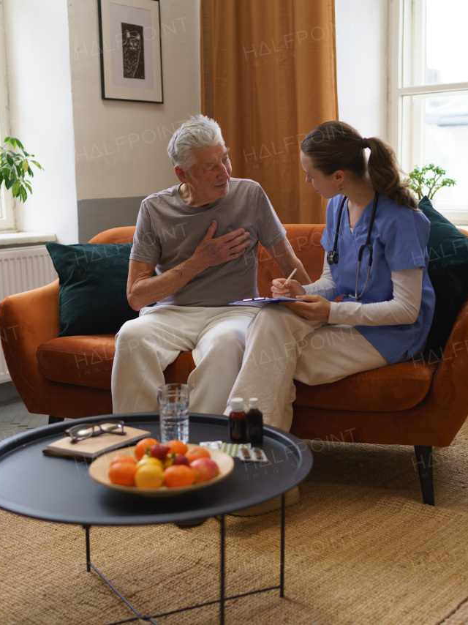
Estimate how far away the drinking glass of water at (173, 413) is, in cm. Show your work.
Edge pixels: (173, 383), (173, 440)
True size ≈ 12.6 cm
Apparent size = 440 − 383 = 57 px
Focal length ≈ 780 px
Distance = focal length × true size / apparent size = 780 × 12.6 / 57 = 172.4 cm
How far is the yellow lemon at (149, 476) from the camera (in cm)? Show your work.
Edge pixels: (135, 476), (163, 476)
True size ≈ 5.1 cm
Apparent size = 163 − 135 = 28 px
Distance = focal length × true size / apparent size = 780 × 5.1 / 28 = 142.1 cm
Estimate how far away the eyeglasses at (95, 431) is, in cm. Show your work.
Edge pixels: (66, 435), (123, 426)
True size ≈ 13.2 cm
Apparent size = √((123 − 66)² + (435 − 426)²) = 58 px
Distance = focal length × true size / apparent size = 780 × 13.2 / 58 = 177.5 cm
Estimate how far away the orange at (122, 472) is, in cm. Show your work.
Edge pixels: (126, 455), (126, 485)
True size ≈ 5.6 cm
Apparent size = 485 − 455 = 30 px
Distance = focal length × true size / apparent size = 780 × 5.6 / 30 = 145.6 cm
